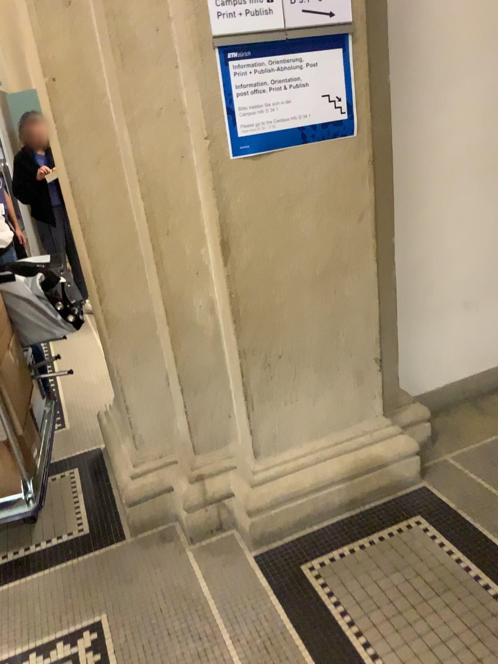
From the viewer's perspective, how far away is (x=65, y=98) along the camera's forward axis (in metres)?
1.64

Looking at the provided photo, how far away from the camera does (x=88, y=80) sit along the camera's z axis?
165cm

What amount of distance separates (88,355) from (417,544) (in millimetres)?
1907

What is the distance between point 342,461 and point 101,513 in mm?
995

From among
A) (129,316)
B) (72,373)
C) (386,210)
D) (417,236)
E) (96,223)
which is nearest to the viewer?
(96,223)

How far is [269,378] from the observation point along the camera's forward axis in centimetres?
186

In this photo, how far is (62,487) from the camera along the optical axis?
7.95 feet

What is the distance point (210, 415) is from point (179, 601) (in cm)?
61

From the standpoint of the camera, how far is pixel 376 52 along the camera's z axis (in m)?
1.83

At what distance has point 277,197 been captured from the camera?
1.68 m

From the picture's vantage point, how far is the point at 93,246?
1806 millimetres

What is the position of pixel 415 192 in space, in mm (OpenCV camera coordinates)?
(660, -553, 2211)

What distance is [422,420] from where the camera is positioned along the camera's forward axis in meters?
2.34

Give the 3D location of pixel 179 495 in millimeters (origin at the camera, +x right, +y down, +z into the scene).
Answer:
(-258, 600, 2006)

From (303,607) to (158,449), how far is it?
2.50ft

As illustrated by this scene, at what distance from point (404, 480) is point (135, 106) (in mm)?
1621

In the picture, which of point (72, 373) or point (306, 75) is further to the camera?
point (72, 373)

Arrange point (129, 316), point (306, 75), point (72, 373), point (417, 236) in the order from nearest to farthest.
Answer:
point (306, 75), point (129, 316), point (417, 236), point (72, 373)

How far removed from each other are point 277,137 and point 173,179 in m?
0.34

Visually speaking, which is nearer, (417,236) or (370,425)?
(370,425)

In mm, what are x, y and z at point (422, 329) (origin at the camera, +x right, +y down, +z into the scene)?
(763, -3, 2439)

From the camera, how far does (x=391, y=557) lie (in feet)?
5.99
